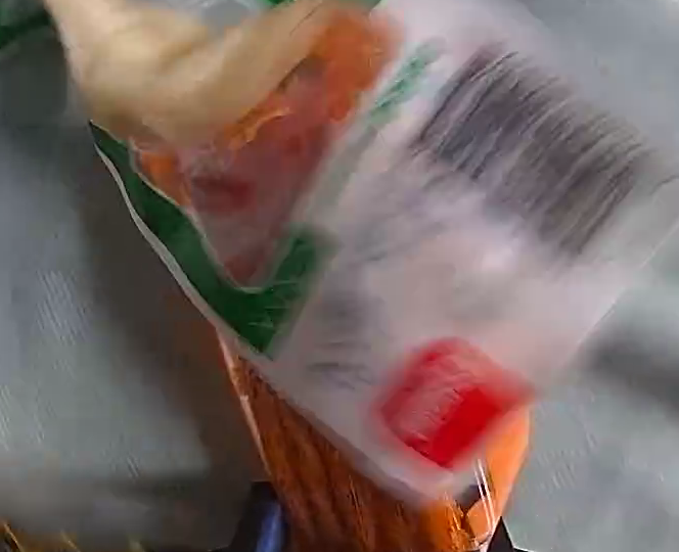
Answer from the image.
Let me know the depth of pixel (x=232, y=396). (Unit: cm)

10.7

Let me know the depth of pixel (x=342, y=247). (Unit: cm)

8.0

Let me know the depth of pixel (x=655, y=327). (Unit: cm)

10.4

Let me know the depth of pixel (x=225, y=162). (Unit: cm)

8.5

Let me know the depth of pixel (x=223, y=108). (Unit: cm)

8.5

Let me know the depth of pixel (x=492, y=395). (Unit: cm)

7.8

